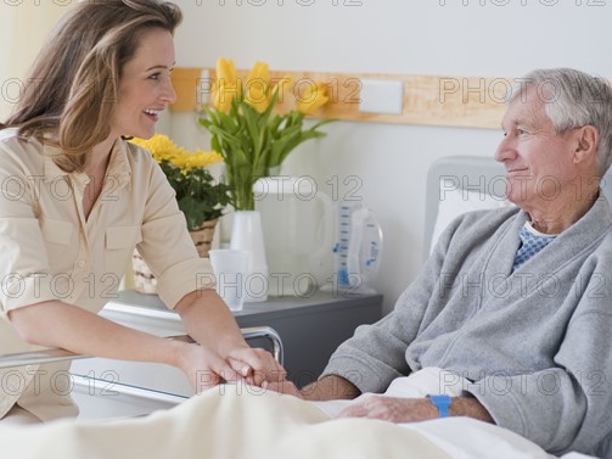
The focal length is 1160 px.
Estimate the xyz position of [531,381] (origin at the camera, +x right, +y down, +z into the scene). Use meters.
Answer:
(0.41, 0.28, 2.11)

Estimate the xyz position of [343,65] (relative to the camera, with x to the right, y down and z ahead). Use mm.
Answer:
(105, -457, 3216)

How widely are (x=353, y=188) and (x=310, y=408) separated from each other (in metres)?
1.40

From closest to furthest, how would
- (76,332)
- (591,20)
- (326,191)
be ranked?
1. (76,332)
2. (591,20)
3. (326,191)

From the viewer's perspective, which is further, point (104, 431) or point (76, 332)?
point (76, 332)

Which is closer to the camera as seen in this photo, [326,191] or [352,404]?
[352,404]

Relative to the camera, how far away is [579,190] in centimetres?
230

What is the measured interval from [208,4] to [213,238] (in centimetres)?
79

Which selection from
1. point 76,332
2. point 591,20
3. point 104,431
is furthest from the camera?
point 591,20

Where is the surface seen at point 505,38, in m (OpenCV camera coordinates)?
(0.50, -0.48, 2.91)

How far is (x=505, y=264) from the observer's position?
2345 millimetres

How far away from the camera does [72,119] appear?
2104mm

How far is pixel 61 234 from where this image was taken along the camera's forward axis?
2.16 metres

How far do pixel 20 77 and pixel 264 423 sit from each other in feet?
5.39

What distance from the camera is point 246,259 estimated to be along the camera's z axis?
287cm

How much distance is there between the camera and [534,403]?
81.4 inches

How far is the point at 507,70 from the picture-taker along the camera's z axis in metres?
2.90

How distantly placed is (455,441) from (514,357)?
1.34 ft

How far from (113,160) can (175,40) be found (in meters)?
1.40

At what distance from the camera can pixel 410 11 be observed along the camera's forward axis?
10.1 ft

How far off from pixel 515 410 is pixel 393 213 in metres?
1.19

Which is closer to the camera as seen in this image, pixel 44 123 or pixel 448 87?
pixel 44 123

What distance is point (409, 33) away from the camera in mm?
3085
